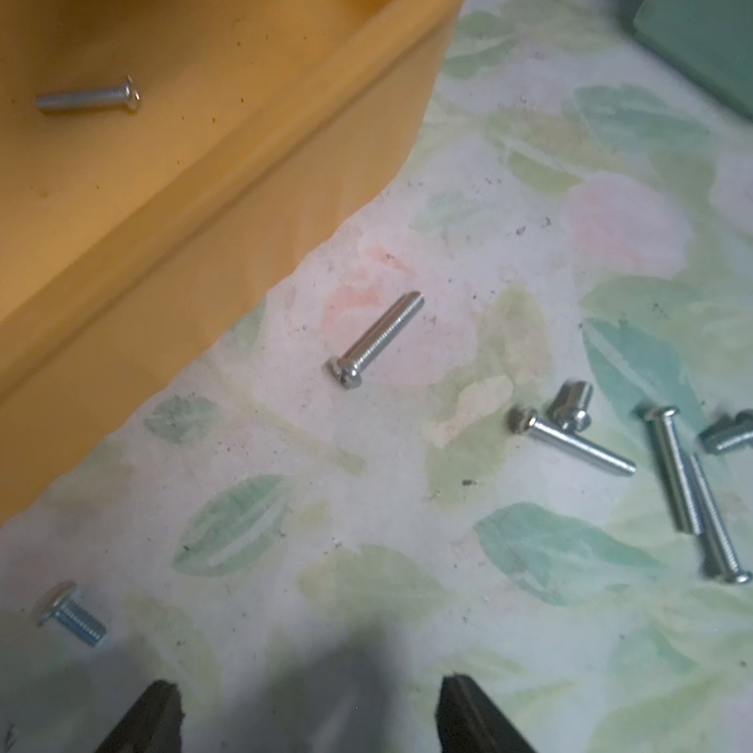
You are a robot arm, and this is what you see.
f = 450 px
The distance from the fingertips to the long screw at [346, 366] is 7.2 cm.
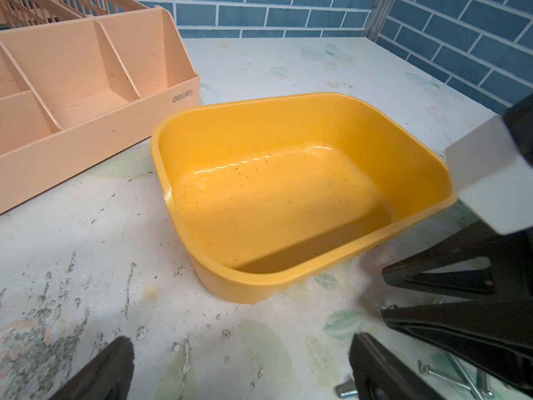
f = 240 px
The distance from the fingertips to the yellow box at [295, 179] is 19.4 cm.
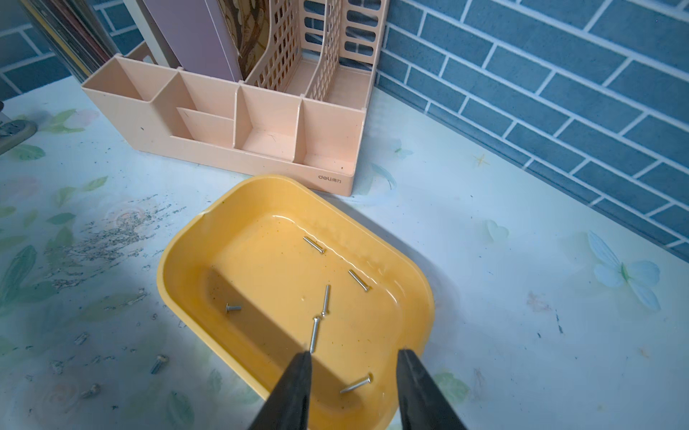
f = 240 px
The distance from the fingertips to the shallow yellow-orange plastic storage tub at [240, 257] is 24.6 cm.
